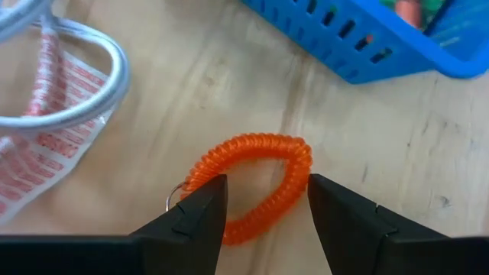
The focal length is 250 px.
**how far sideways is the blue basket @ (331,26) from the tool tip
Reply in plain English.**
0.019 metres to the right, roughly.

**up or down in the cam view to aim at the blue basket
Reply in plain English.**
Move the hand up.

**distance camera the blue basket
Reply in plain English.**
Close to 0.085 metres.

